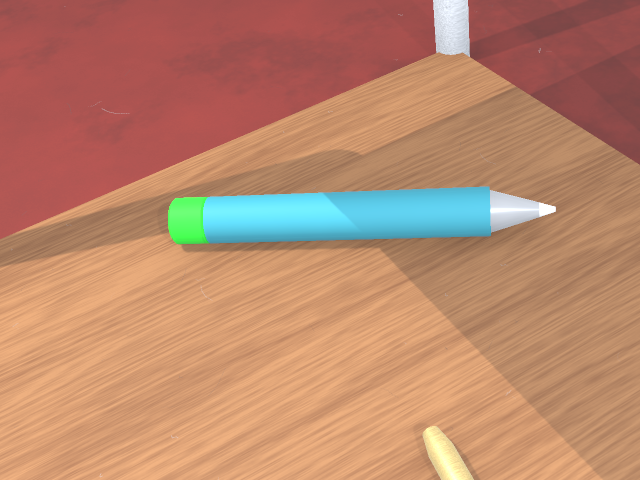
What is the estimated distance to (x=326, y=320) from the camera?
28.2 cm

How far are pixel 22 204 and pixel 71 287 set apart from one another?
0.08 m

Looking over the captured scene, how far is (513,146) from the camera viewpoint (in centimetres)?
33.8

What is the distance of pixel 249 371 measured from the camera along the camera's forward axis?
271 millimetres

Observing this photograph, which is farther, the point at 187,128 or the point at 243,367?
the point at 187,128

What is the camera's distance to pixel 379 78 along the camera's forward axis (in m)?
0.39

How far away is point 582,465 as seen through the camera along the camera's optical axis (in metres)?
0.23

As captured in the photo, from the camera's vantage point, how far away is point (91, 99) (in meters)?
0.43

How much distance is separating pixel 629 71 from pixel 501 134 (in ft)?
0.26

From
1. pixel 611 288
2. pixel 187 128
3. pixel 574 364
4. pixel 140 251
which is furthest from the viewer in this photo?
pixel 187 128

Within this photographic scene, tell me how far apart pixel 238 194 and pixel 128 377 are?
0.317 feet

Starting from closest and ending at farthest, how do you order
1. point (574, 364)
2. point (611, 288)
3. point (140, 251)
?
point (574, 364), point (611, 288), point (140, 251)

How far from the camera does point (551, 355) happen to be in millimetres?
258

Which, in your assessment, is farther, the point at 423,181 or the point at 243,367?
the point at 423,181

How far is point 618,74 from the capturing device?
378 millimetres

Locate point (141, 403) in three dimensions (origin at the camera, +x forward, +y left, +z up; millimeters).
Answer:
(268, 58, -53)

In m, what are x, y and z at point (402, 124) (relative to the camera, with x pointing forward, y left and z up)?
(0.362, -0.036, 0.050)

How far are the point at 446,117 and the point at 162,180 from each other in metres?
0.13

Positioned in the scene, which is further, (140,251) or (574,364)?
(140,251)

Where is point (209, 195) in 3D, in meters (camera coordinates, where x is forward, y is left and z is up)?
(0.344, 0.046, 0.018)

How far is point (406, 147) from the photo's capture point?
34.9 centimetres

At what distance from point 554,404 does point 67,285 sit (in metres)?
0.18

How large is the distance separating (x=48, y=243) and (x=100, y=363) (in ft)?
0.25
